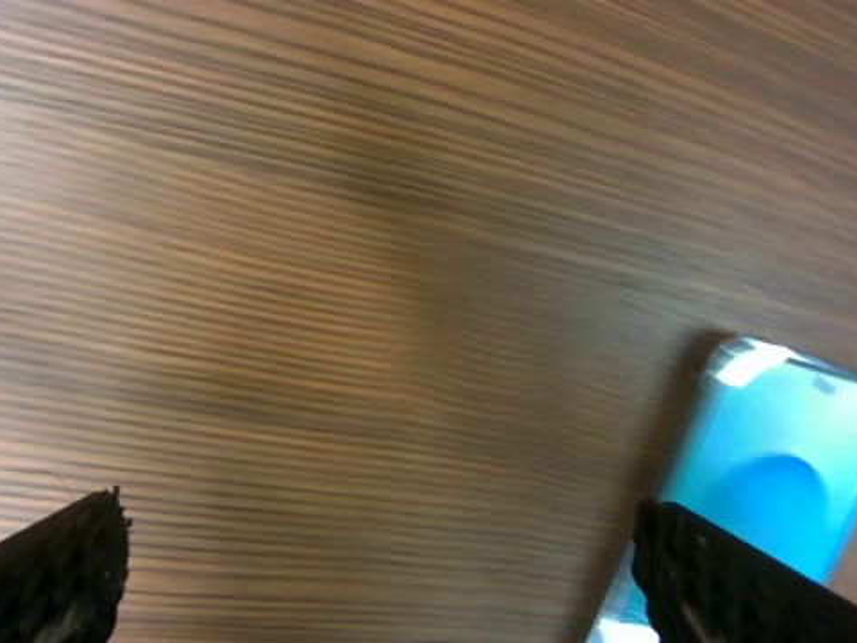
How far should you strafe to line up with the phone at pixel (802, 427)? right by 11.2 centimetres
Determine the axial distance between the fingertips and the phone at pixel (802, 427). 5.7 centimetres
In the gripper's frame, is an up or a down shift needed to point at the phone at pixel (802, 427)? down
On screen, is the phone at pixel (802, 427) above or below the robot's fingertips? above
